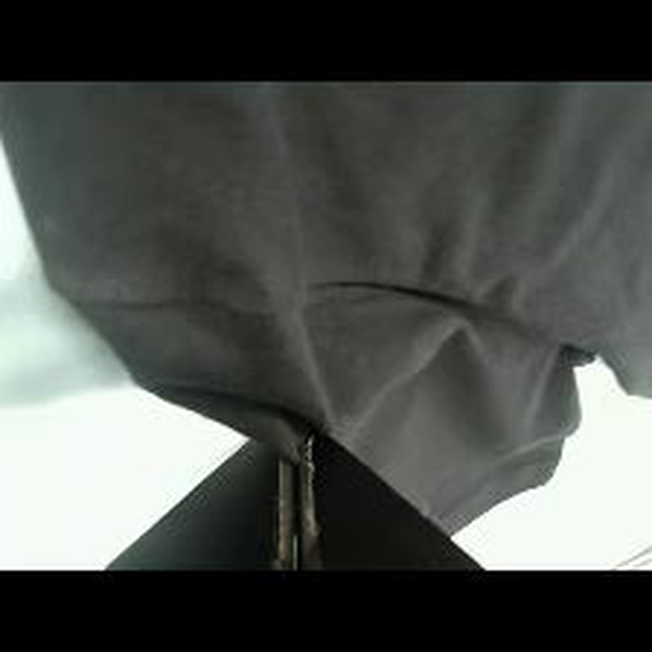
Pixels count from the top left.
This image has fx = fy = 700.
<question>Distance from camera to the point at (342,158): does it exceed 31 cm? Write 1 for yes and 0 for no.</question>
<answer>0</answer>
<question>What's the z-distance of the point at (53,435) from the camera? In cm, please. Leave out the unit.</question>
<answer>15.3</answer>
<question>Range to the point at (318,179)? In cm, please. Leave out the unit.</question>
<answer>16.3</answer>
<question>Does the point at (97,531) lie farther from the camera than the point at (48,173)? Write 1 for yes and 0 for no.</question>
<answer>1</answer>
